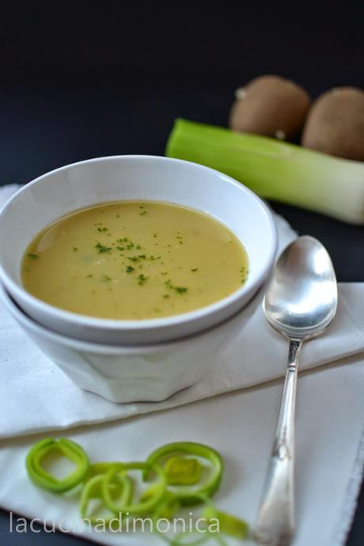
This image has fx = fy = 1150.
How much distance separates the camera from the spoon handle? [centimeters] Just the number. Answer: 56.9
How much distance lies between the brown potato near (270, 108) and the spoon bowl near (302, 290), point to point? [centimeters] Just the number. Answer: 24.2
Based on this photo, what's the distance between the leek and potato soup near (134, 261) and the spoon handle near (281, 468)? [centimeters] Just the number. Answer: 13.9
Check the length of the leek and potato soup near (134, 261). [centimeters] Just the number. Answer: 12.2
